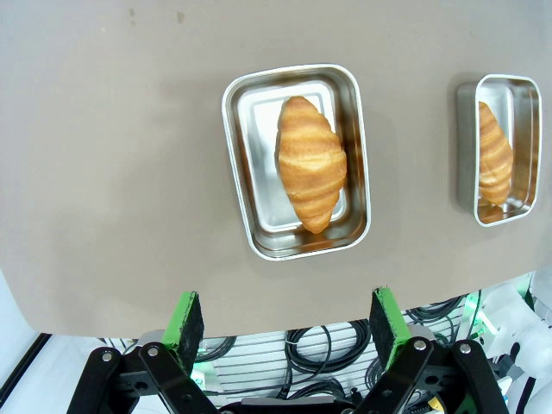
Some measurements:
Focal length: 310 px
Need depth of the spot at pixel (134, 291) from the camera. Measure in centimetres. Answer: About 38.2 centimetres from the camera.
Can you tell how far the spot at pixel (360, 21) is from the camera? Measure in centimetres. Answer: I'd estimate 29.2 centimetres.
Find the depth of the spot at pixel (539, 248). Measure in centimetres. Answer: Around 42.1 centimetres.
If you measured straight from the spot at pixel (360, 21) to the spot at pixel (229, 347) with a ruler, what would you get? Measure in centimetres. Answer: My estimate is 58.8 centimetres.
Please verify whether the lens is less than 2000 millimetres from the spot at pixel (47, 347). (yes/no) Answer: yes
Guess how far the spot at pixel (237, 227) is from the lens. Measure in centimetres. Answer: Looks like 36.2 centimetres.
